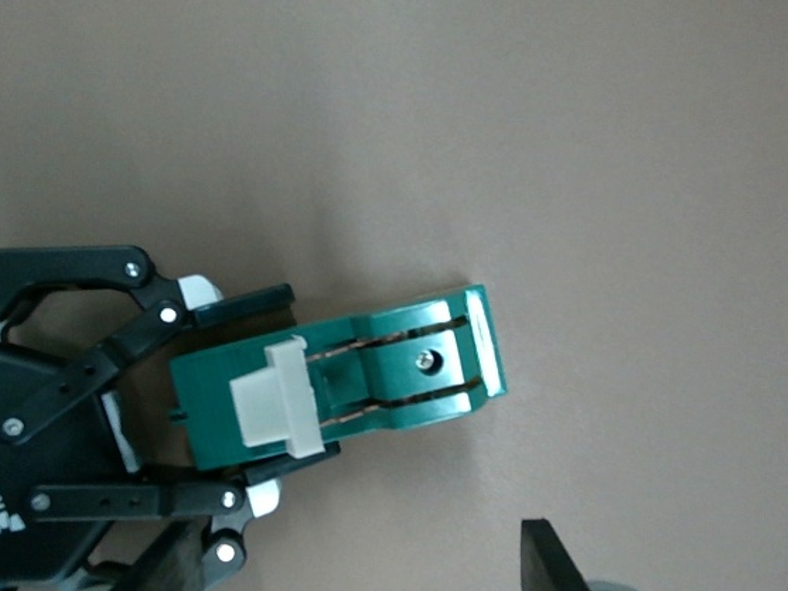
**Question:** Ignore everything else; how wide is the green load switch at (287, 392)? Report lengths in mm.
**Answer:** 42 mm

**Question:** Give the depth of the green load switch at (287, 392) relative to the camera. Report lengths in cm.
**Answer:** About 17.7 cm from the camera.

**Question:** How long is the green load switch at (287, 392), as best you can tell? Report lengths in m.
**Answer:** 0.118 m end to end.

